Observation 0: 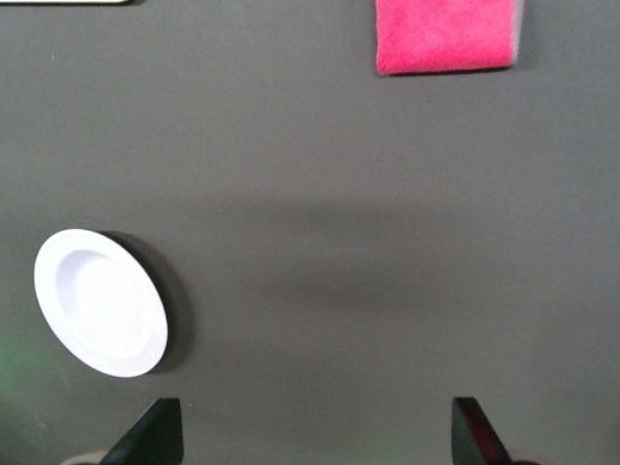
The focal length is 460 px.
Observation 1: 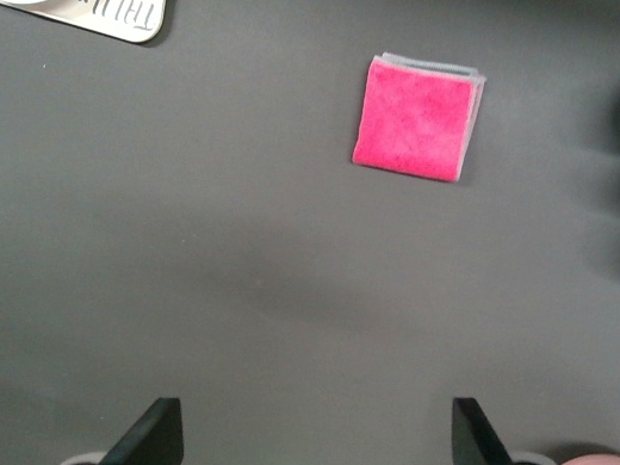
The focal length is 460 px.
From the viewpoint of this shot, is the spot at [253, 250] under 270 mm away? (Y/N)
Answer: N.
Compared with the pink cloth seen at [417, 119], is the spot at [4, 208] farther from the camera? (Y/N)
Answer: Y.
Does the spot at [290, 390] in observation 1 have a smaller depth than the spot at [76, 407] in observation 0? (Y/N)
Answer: Y.
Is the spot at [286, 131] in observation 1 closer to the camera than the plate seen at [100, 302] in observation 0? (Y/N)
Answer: Y.
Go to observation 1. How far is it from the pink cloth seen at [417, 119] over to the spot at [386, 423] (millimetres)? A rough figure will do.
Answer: 388 mm.
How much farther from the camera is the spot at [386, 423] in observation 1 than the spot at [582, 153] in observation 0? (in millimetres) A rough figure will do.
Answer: 203 mm.
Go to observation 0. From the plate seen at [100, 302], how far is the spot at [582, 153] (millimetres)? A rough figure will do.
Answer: 627 mm.
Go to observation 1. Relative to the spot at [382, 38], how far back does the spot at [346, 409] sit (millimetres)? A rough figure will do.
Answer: 95 mm.
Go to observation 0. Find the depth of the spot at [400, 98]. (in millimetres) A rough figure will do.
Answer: 438 mm.
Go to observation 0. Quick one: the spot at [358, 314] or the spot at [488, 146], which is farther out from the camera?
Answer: The spot at [358, 314].
